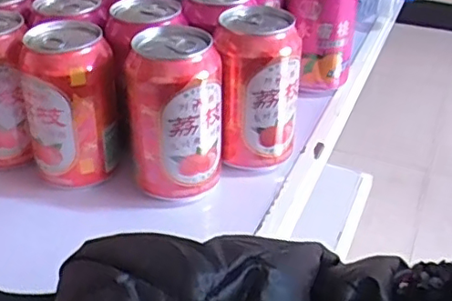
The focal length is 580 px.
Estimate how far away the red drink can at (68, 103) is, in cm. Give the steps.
Endpoints: (64, 19), (74, 187)
Real span: about 12.3 cm
Span in pixels = sqrt((74 - 64)^2 + (187 - 19)^2) = 168 px
Depth = focal length * real span / span in pixels = 580 * 12.3 / 168 = 42.5 cm
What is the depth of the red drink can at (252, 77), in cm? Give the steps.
Endpoints: (255, 5), (267, 168)
Real span: about 12.3 cm
Span in pixels = sqrt((267 - 255)^2 + (168 - 5)^2) = 163 px
Depth = focal length * real span / span in pixels = 580 * 12.3 / 163 = 43.8 cm
